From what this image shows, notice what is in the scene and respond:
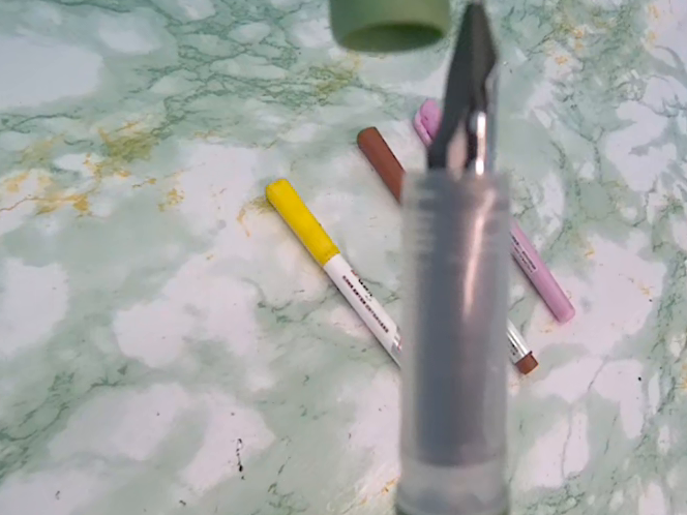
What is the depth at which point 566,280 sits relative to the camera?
1.229ft

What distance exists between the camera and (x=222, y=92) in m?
0.350

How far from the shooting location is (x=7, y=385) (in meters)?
0.254

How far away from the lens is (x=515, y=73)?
1.459 feet

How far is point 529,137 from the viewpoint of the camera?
1.382 feet

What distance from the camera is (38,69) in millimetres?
319

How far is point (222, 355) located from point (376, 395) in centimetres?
6.6

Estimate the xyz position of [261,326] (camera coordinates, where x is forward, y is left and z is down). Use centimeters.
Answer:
(29.7, 3.1, 2.7)

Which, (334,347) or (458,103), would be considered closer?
(458,103)

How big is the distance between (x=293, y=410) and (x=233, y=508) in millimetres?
44

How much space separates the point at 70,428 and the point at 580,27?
16.62 inches

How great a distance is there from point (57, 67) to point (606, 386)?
29.4cm

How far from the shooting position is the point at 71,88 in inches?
12.62

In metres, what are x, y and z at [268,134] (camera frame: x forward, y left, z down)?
(0.348, 0.032, -0.054)

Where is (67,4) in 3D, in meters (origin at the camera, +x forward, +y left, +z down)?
(0.342, 0.118, -0.103)

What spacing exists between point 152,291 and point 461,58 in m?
0.245

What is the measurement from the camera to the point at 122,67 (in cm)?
33.6

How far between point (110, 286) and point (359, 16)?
0.231m

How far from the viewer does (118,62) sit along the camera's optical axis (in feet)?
1.101
